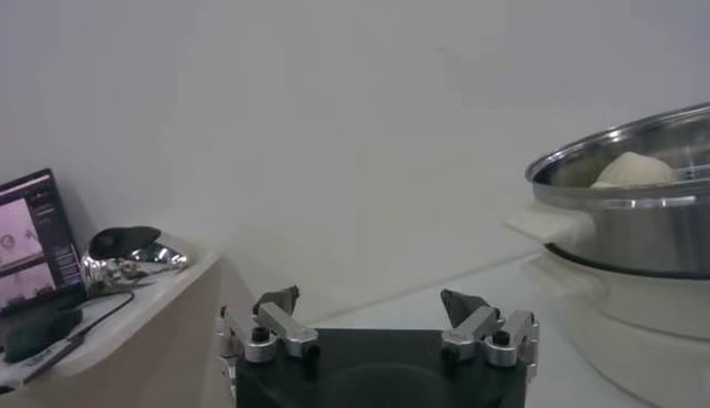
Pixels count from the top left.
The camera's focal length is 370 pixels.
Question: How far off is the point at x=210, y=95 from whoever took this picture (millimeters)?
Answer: 667

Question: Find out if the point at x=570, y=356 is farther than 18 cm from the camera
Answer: Yep.

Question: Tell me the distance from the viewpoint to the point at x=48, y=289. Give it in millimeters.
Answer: 710

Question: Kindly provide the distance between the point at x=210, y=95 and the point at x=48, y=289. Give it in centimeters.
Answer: 50.0

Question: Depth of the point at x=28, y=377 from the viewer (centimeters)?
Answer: 36.7

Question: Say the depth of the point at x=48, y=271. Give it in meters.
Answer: 0.707

